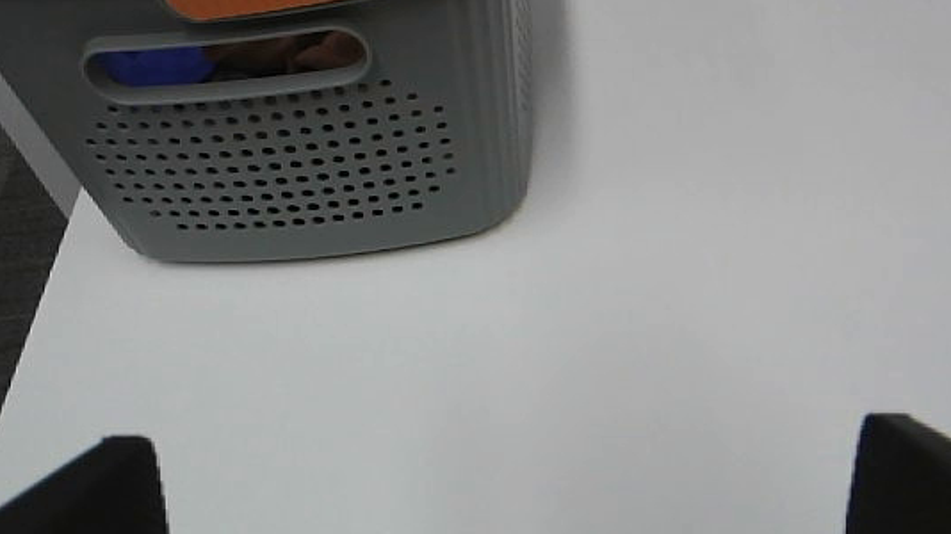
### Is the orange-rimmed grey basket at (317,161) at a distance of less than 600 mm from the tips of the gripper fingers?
yes

